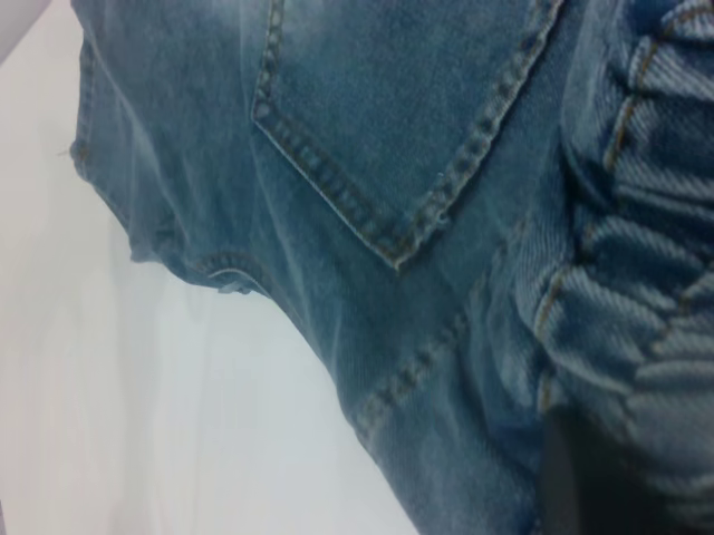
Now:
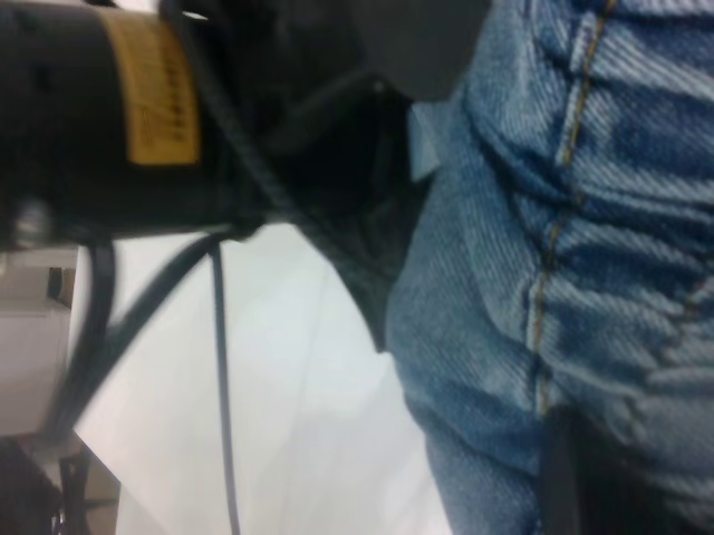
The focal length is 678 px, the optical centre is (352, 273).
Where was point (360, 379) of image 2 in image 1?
[172, 485]
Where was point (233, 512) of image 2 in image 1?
out of view
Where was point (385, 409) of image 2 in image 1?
[190, 507]
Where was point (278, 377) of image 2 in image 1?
[129, 504]
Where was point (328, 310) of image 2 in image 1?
[139, 431]
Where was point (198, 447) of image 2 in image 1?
out of view
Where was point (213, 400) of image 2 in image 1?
out of view
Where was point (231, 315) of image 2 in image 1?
[89, 460]
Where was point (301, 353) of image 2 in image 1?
[136, 477]
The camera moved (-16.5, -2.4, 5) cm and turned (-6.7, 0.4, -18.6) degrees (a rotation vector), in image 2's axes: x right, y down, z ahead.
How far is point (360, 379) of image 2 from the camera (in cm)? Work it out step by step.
In image 1: (172, 485)
Lens distortion: small
Corrected for the turn = (172, 485) rotated by (6.7, -0.4, 18.6) degrees = (127, 335)
Disparity in x = 127 - 360 = -233 px
Pixels from centre = 127 - 352 = -225 px
Depth = (focal length · move right - pixels from centre · move ahead) / disparity = (678 · (-16.5) - (-225) · 5) / (-233) = (-11187 - (-1125)) / (-233) = -10062 / (-233) = 43.2 cm
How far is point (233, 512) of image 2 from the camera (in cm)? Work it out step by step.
In image 1: out of view, so can't triangulate
Depth ≈ 55.7 cm
